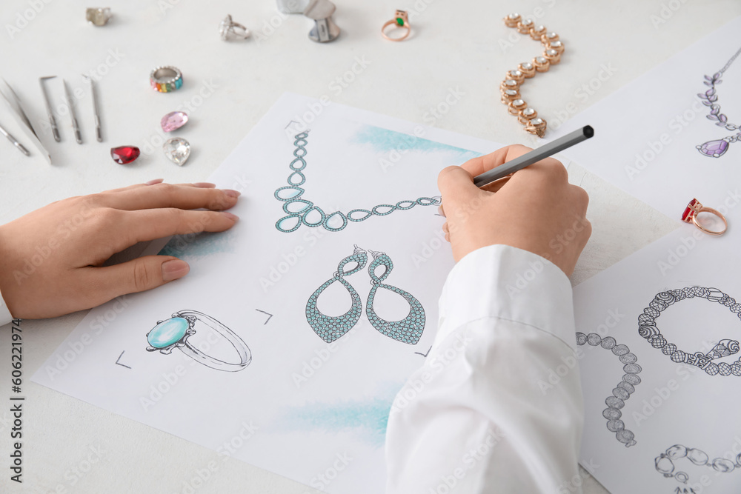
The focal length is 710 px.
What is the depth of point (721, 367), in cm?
50.0
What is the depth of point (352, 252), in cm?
57.0
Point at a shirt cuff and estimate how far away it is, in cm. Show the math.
Position in the image: (507, 292)
Edges: (444, 286), (571, 298)
Span in pixels = sqrt((571 - 444)**2 + (298 - 286)**2) = 128 px
Actual span ~ 8.8 cm
Distance from the camera = focal length * actual span / span in pixels = 710 * 8.8 / 128 = 48.8 cm
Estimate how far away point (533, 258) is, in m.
0.504
